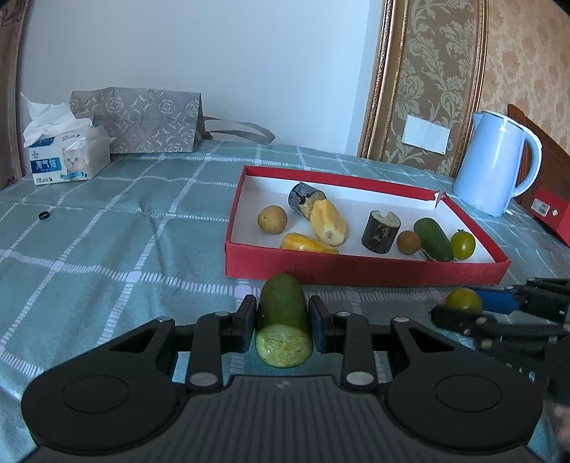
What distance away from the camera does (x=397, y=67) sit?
58.0 centimetres

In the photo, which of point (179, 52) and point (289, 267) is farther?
point (179, 52)

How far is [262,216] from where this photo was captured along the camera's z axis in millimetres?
258

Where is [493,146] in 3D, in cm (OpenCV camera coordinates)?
(47.1, -20.3, 43.3)

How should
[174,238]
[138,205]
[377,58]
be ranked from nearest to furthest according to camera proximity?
[174,238]
[138,205]
[377,58]

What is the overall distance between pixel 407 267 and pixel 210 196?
24.7 centimetres

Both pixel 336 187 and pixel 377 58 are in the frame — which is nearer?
pixel 336 187

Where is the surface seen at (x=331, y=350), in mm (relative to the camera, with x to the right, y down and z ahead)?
(20, 46, 101)

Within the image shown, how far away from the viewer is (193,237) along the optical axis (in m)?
0.25

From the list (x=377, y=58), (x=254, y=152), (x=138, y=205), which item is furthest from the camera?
(x=377, y=58)

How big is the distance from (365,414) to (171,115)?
51.9cm

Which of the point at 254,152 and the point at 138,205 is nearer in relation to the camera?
the point at 138,205

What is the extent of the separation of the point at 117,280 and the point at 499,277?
0.39 metres

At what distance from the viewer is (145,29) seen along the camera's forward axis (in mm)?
534

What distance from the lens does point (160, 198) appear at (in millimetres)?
306

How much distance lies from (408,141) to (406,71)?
0.22 m

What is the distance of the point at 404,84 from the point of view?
613mm

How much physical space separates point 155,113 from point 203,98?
0.32 meters

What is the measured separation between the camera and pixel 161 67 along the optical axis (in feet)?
2.00

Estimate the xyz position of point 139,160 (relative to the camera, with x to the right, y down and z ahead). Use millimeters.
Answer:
(-265, -142, 426)

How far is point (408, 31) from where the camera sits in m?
0.52

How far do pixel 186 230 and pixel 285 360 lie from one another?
180 millimetres

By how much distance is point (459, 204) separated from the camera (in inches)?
19.00
